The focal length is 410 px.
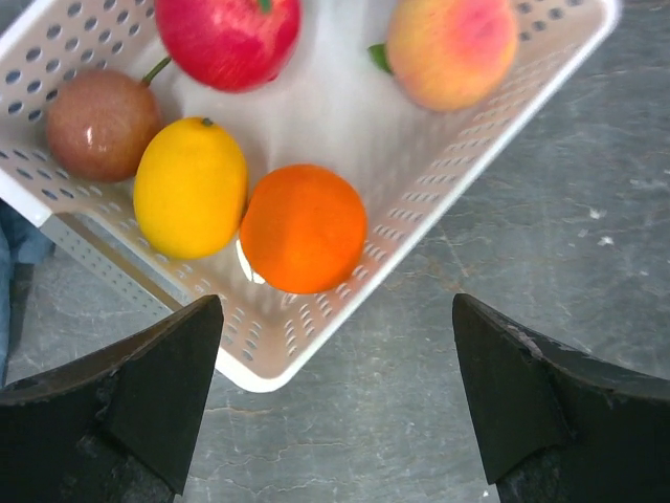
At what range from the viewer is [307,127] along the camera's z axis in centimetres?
28.2

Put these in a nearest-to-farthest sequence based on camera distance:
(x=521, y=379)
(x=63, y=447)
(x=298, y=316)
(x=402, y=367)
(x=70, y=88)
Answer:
(x=63, y=447), (x=521, y=379), (x=70, y=88), (x=298, y=316), (x=402, y=367)

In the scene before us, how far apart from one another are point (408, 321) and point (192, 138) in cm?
19.8

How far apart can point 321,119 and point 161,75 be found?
10.8 cm

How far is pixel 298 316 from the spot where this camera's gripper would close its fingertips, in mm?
125

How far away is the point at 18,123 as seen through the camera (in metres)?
0.215

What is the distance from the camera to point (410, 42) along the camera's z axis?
0.232m

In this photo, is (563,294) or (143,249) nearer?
(143,249)

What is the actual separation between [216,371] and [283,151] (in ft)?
0.542

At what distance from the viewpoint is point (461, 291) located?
1.034ft

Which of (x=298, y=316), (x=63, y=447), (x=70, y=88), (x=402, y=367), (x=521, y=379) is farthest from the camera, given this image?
(x=402, y=367)

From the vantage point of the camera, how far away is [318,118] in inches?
11.12

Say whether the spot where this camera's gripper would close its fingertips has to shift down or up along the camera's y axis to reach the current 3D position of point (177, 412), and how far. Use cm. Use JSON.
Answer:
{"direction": "down", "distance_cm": 2.3}

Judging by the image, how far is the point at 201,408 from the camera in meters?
0.126

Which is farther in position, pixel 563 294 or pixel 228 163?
pixel 563 294

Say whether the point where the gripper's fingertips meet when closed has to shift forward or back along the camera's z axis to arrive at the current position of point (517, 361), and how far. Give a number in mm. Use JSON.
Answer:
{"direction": "back", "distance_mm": 55}

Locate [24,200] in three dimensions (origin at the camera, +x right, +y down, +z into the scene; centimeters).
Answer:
(-14.9, -2.4, 19.0)

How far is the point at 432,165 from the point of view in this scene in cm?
29.2

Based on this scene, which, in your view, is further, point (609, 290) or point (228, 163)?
point (609, 290)

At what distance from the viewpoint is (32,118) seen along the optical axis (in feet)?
0.737

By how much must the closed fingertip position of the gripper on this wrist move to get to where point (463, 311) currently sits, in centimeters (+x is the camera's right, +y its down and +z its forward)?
(4.3, 0.1, -1.4)

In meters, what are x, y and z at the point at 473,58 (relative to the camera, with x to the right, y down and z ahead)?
(0.074, -0.107, 0.226)

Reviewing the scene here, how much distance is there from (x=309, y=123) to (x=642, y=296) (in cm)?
30.7

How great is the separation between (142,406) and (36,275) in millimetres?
245

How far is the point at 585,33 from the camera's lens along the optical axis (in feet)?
0.762

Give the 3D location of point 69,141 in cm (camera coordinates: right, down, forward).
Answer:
(-14.3, -5.7, 21.2)

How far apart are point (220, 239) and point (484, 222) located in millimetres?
195
